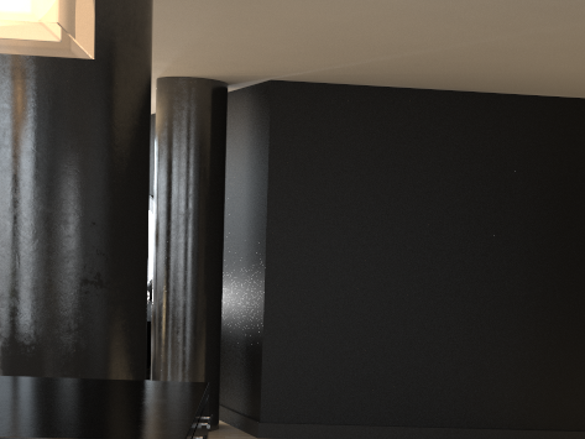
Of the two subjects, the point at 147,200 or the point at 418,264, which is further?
the point at 418,264

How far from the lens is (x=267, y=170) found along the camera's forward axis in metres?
8.46

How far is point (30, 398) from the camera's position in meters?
3.14

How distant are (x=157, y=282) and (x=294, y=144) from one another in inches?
59.9

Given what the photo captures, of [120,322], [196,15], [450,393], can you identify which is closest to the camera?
[120,322]

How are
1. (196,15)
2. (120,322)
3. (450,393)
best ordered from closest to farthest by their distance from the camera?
(120,322) → (196,15) → (450,393)

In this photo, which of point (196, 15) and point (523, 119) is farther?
point (523, 119)

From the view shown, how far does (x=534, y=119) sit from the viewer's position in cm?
850

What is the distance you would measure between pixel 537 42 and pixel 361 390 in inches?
127

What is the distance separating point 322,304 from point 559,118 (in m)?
2.33

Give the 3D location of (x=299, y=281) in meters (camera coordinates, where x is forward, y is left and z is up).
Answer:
(8.44, -0.06, -0.48)

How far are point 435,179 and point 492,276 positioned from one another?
870 mm

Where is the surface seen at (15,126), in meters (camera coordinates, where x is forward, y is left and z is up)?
(4.56, 1.10, 0.36)

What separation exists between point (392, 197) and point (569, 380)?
2.02 metres

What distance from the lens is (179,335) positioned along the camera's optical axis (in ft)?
28.0

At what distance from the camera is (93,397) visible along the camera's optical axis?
3.20 metres

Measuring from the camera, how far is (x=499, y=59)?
7.05 m

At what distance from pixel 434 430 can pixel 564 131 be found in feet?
8.32

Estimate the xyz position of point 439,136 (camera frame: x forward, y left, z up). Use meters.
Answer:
(8.48, -1.13, 0.63)

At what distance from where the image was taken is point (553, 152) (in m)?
8.50

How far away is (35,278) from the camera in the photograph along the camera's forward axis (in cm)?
457

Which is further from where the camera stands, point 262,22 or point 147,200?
point 262,22

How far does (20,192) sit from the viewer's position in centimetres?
456
